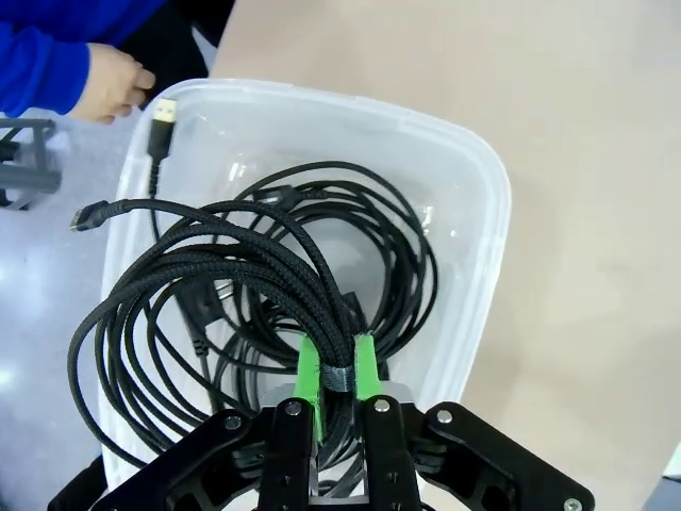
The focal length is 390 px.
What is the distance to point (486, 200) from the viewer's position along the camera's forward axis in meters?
0.180

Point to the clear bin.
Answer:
[483,203]

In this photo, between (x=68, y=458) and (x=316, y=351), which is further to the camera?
(x=68, y=458)

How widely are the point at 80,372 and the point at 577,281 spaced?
181.1 cm

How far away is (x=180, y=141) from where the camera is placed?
0.691ft

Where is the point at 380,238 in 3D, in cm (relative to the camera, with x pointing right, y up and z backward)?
(2.9, 1.7, -26.8)

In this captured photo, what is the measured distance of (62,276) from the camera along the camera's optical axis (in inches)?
53.00

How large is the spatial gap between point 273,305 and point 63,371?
1743 millimetres

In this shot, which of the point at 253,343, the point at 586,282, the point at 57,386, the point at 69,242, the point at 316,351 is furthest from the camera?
the point at 57,386

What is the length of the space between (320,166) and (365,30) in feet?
0.426

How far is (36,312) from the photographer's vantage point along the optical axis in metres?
1.392

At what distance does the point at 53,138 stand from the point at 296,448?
1797 millimetres

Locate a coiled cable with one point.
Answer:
(212, 287)

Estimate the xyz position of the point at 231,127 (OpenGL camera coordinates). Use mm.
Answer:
(-68, 87, -229)

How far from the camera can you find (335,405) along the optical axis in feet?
0.483

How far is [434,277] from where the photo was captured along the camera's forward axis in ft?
0.903

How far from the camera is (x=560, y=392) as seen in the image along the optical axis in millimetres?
299

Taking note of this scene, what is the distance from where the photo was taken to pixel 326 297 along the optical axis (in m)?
0.144

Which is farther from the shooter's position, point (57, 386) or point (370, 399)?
point (57, 386)
